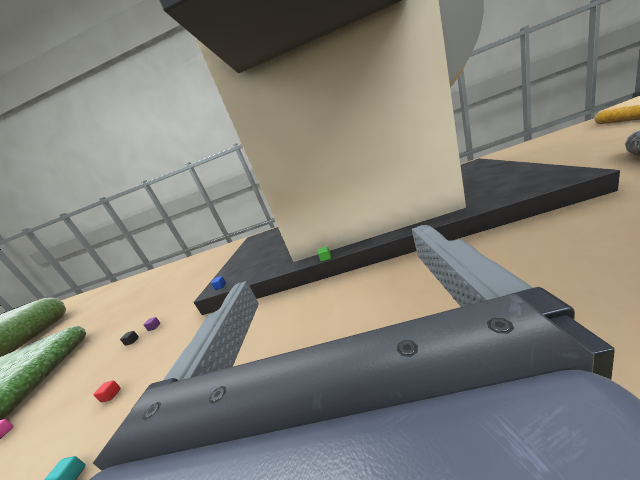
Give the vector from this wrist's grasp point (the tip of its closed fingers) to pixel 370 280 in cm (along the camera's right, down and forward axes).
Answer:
(7.7, 4.8, 23.5)

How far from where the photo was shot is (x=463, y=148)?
2.420 metres

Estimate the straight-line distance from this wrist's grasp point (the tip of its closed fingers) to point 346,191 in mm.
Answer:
292

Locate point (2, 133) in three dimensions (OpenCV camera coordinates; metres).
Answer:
(-3.264, -1.095, 2.436)

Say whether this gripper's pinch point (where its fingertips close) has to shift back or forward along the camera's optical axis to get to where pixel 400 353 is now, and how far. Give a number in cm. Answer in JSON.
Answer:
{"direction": "back", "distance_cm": 10.0}

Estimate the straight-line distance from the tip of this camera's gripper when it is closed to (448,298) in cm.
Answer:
21.7

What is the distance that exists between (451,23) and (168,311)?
0.814 metres

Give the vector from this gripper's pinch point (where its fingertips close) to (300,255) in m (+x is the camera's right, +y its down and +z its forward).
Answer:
(-0.045, 0.012, 0.317)

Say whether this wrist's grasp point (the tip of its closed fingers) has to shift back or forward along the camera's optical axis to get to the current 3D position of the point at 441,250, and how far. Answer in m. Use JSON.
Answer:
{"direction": "back", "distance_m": 0.044}

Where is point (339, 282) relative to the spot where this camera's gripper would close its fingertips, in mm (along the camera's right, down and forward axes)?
(28, 56, 262)

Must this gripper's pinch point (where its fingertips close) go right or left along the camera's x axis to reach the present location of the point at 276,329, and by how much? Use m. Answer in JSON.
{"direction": "left", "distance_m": 0.072}

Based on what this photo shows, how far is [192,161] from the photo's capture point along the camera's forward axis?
8.230ft

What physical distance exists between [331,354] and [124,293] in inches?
41.06

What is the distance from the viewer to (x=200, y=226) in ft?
9.111

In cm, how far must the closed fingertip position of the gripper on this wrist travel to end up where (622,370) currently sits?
23.2

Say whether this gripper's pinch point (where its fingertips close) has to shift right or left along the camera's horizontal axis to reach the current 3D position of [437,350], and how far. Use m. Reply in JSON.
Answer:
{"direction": "right", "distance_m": 0.020}

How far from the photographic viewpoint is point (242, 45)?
0.287 m

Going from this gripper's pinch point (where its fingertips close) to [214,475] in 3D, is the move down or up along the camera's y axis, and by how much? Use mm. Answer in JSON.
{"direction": "down", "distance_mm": 25}

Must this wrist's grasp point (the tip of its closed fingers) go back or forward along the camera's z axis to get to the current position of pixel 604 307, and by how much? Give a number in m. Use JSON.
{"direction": "forward", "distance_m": 0.067}

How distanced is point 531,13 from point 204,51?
120.66 inches
